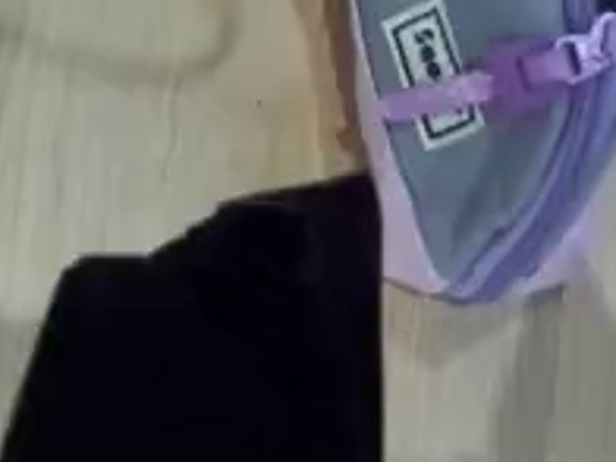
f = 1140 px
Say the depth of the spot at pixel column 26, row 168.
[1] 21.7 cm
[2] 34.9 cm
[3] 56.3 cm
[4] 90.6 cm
2
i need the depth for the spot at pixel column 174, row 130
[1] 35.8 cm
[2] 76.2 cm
1
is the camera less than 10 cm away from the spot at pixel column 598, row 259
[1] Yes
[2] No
2
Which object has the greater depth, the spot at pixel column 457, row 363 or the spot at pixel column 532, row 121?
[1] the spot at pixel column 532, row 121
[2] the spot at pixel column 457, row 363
2
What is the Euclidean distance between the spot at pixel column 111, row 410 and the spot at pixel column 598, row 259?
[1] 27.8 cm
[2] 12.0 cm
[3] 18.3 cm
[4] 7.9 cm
1
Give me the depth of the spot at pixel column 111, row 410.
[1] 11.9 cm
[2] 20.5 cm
1
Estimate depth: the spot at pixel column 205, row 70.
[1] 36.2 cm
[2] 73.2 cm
1
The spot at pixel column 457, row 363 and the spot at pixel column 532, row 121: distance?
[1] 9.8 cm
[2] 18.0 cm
1
